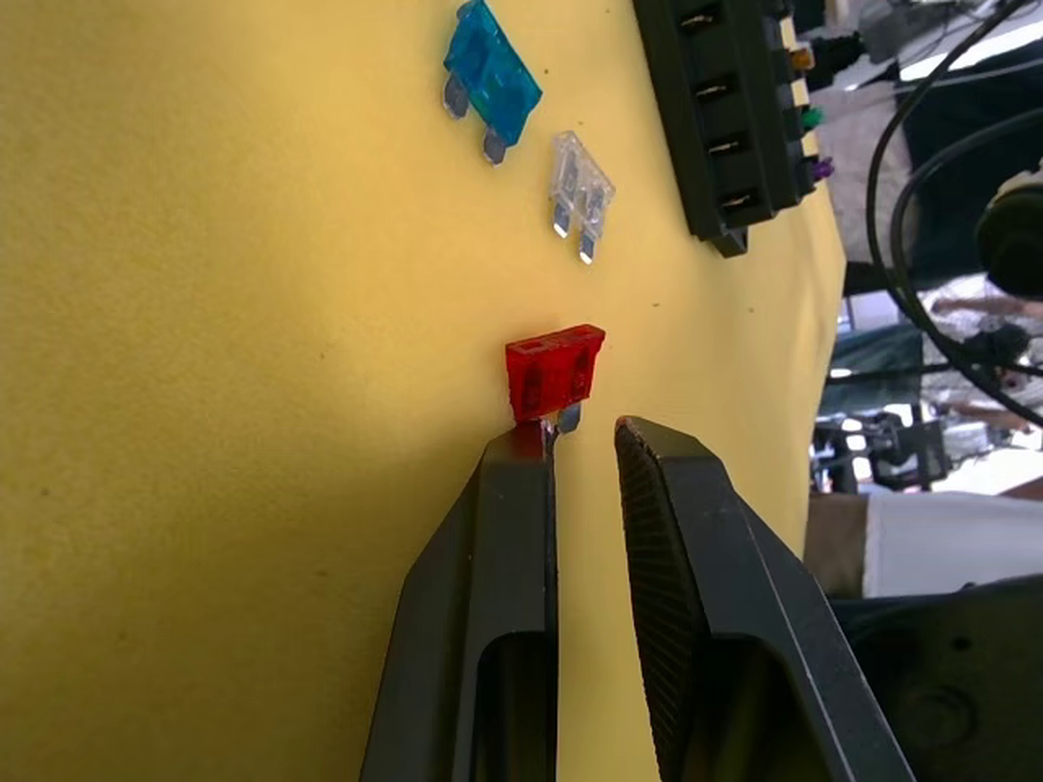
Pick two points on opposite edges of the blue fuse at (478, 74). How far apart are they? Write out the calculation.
Physical size ≈ 1.9 cm
Opposite edges: (453, 35), (519, 138)
Size in the image = √((519 − 453)² + (138 − 35)²) = 122 px
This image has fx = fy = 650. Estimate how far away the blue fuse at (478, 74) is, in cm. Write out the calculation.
Distance = focal length × physical size / size in the image = 650 × 1.9 / 122 = 10.1 cm
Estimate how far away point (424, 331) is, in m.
0.086
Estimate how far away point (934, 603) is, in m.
0.268
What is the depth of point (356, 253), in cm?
7.8
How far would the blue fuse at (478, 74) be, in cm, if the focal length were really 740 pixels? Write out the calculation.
Distance = focal length × physical size / size in the image = 740 × 1.9 / 122 = 11.5 cm
